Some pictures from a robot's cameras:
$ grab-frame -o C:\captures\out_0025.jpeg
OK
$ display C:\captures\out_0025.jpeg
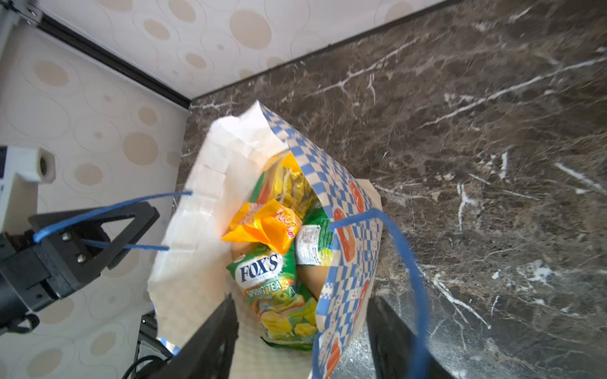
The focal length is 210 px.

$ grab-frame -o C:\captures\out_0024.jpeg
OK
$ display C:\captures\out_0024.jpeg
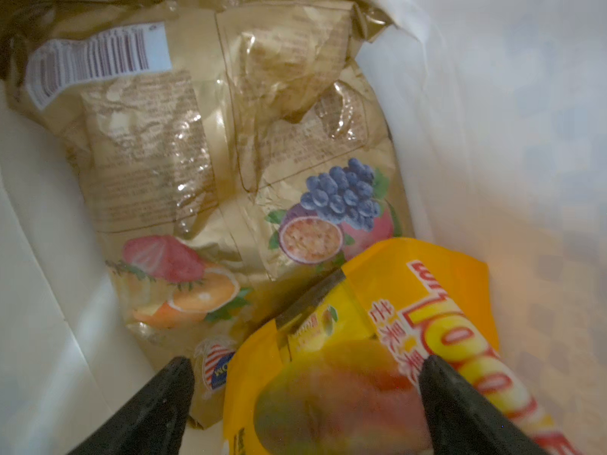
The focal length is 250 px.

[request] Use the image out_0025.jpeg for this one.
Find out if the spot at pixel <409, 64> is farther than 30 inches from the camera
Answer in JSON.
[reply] {"answer": false}
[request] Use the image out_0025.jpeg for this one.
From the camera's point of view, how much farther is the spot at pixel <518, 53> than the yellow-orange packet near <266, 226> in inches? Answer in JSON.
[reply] {"answer_in": 3.1}
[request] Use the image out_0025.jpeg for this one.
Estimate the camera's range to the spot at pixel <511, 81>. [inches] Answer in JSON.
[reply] {"answer_in": 13.2}
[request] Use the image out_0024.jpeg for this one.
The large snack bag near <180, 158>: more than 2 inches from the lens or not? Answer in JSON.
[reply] {"answer": true}
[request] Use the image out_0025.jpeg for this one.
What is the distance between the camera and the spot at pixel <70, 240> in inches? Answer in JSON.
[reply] {"answer_in": 7.3}
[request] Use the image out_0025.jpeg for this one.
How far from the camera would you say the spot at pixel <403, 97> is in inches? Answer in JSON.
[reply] {"answer_in": 16.3}
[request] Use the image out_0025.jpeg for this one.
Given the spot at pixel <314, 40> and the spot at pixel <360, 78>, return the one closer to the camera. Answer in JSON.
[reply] {"answer": "spot at pixel <360, 78>"}
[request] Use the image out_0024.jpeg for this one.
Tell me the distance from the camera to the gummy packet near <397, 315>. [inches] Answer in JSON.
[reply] {"answer_in": 4.2}
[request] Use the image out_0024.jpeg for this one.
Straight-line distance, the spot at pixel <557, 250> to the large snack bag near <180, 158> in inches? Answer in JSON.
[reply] {"answer_in": 6.5}
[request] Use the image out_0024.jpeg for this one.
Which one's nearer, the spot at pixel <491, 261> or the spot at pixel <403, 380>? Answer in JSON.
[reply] {"answer": "spot at pixel <403, 380>"}
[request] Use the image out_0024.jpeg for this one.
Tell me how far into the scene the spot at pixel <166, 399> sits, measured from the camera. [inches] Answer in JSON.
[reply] {"answer_in": 3.1}
